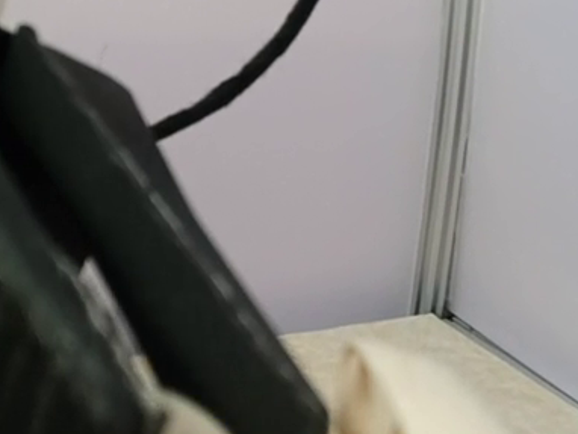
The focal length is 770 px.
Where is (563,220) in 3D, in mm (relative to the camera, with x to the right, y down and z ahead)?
(285, 3, 786)

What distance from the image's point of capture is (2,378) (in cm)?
5.0

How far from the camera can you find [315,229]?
2.911 ft

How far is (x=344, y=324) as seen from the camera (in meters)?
0.950

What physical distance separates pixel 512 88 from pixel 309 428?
2.705 feet

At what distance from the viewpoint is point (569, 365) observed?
31.03 inches

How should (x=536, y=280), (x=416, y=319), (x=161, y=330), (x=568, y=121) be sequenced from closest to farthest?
(x=161, y=330) → (x=568, y=121) → (x=536, y=280) → (x=416, y=319)

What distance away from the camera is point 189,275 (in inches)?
3.13

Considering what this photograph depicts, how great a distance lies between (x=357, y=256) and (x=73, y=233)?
82.6 cm

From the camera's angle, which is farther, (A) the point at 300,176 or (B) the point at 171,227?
(A) the point at 300,176

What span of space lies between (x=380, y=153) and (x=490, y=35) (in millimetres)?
185

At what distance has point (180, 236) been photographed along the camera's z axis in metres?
0.082

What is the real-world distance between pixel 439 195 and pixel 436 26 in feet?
0.666

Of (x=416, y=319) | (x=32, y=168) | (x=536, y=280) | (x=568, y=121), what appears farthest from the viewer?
(x=416, y=319)

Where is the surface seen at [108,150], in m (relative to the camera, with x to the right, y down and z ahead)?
(-0.022, -0.008, 0.092)

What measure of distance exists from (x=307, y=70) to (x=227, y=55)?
9.6 cm

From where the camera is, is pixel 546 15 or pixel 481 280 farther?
pixel 481 280

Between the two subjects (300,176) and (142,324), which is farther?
(300,176)

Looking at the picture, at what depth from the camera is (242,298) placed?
0.080 metres

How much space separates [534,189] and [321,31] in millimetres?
286

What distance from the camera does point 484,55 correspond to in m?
0.873

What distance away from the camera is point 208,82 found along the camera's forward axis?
771 millimetres

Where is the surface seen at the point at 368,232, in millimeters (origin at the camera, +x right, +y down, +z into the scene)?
(95, 18, 924)
